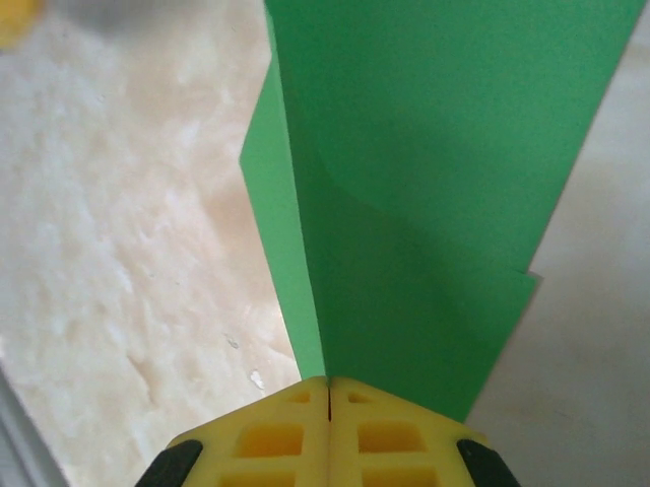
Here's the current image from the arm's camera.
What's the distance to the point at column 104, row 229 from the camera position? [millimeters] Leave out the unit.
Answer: 185
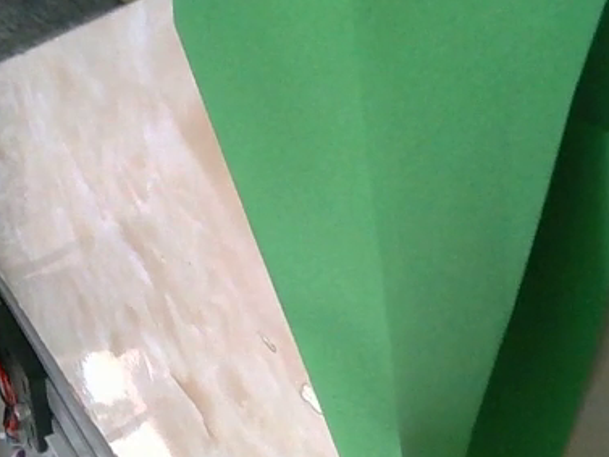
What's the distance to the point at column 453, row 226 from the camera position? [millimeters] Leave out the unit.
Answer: 85
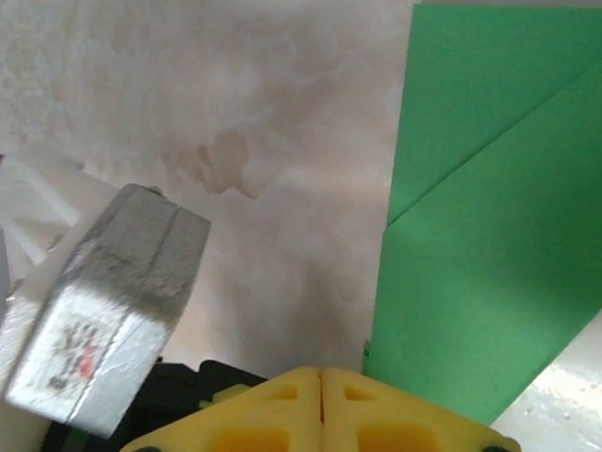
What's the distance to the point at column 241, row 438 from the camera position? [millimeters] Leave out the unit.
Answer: 73
